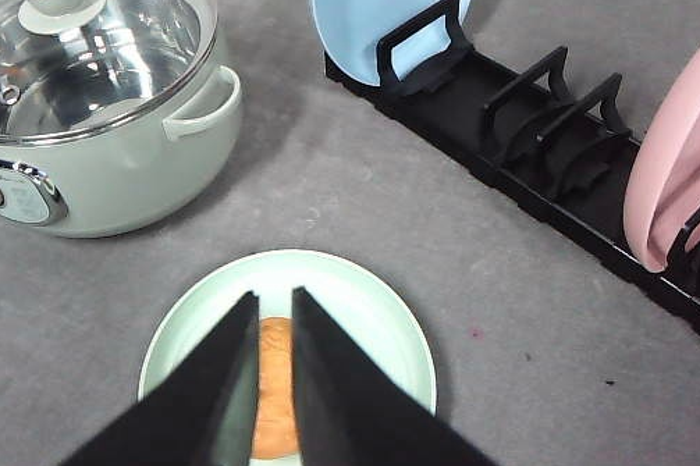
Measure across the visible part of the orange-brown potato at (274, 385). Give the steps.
Real size ~ 8.7 cm
Edges: (274, 317), (274, 458)
Size in pixels = 458 - 317 = 141 px
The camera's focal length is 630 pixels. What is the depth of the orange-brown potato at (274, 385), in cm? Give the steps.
Distance from the camera = focal length * real size / size in pixels = 630 * 8.7 / 141 = 38.9 cm
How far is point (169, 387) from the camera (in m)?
0.08
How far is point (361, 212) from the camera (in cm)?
54.0
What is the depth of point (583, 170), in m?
0.52
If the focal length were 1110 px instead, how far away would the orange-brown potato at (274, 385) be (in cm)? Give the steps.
Distance from the camera = focal length * real size / size in pixels = 1110 * 8.7 / 141 = 68.5 cm
